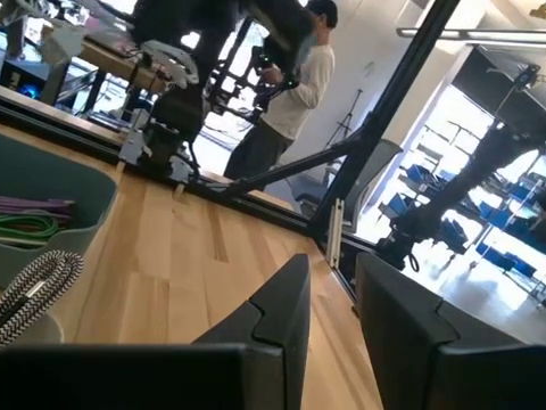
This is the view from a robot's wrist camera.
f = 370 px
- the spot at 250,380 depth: 0.04 m.
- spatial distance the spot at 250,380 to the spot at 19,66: 2.71 m.
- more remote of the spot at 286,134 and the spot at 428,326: The spot at 286,134.
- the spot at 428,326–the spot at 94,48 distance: 2.03 m.
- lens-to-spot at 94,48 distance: 1.75 m.
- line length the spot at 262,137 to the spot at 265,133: 0.03 m.
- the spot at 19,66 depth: 2.20 m.
